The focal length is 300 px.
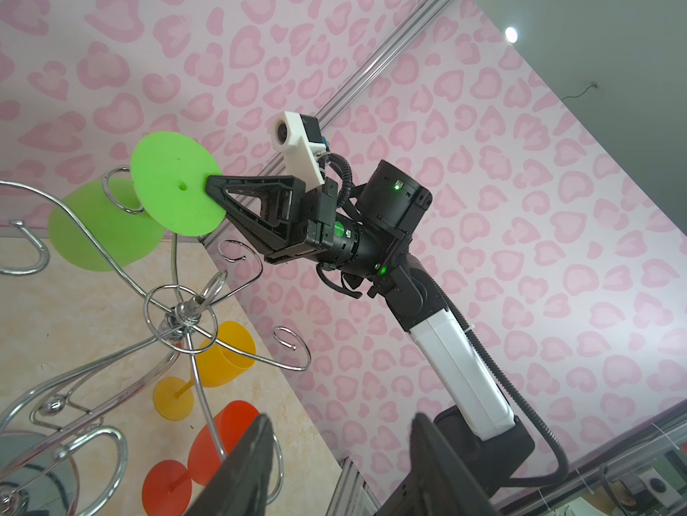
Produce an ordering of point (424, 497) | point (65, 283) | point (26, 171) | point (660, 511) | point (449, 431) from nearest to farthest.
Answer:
1. point (424, 497)
2. point (449, 431)
3. point (26, 171)
4. point (65, 283)
5. point (660, 511)

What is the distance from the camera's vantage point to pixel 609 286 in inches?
27.00

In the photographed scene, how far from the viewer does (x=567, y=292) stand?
70.7 centimetres

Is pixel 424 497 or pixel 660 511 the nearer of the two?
pixel 424 497

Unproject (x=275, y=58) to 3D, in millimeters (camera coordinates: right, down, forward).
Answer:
(-135, -366, 588)

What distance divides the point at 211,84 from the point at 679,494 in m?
1.166

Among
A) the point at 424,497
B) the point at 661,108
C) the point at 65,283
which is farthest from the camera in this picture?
the point at 661,108

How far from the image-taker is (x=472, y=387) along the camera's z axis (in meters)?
0.352

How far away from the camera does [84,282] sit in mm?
519

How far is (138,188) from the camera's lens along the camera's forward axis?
0.199m

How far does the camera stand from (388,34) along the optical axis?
0.744 meters

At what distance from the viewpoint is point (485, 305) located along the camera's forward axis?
75.2 centimetres

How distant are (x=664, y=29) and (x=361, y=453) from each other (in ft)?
7.646

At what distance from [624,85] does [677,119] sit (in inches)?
13.25

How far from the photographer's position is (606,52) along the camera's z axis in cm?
182.7

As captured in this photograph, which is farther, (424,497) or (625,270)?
(625,270)

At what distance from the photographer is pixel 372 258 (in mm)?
344

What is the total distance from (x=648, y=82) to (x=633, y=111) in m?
0.228

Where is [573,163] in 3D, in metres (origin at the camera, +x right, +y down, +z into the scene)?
(0.534, -0.205, 0.701)

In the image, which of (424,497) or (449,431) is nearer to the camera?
(424,497)

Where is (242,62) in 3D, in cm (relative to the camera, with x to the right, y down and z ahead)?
(-18.7, -33.5, 54.8)

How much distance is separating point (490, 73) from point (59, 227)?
34.12 inches

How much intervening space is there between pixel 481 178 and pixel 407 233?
0.517 metres
